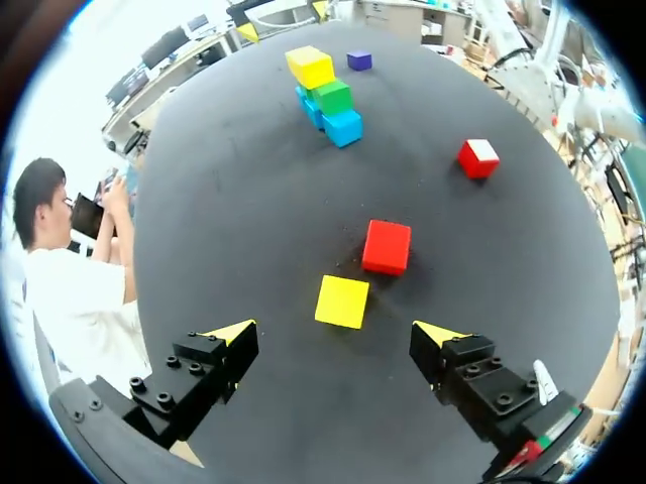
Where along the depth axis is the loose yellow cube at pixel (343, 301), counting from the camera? about 13.3 cm
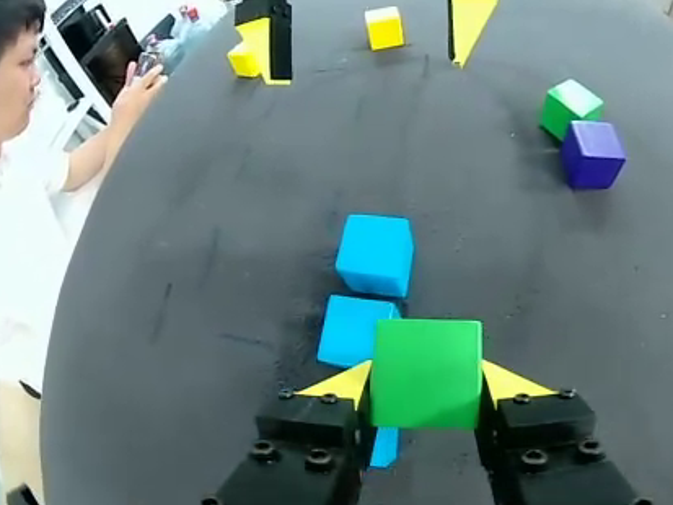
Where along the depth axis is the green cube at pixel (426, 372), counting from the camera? about 8.8 cm
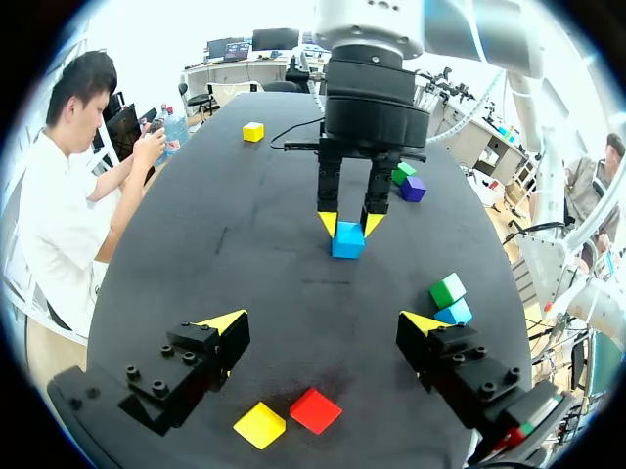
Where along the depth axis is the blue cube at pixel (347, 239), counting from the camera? about 22.0 cm
